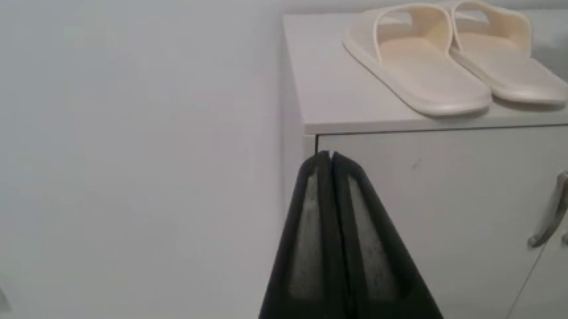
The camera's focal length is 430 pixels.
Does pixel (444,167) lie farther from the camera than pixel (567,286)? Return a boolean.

false

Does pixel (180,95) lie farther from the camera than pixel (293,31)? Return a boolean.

true

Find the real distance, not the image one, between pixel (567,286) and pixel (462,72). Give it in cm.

23.3

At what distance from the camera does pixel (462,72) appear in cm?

27.9

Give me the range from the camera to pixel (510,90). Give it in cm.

26.2

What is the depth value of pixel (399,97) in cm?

27.4

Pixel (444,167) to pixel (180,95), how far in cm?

29.3

